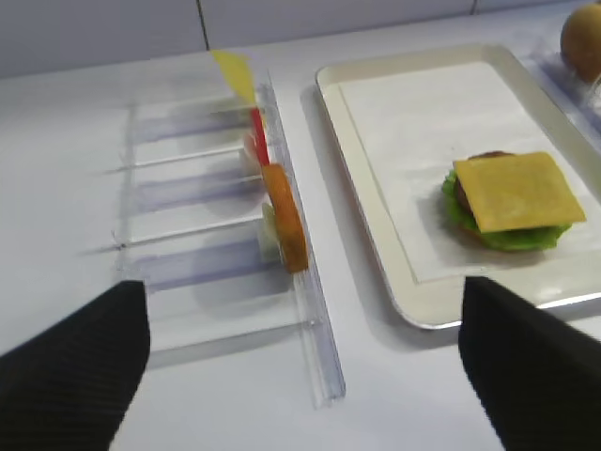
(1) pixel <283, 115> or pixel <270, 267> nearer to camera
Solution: pixel <270, 267>
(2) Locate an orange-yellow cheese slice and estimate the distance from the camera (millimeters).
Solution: <517, 191>, 414 mm
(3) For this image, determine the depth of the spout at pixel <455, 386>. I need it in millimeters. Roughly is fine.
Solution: I can't tell, because I don't see any spout.
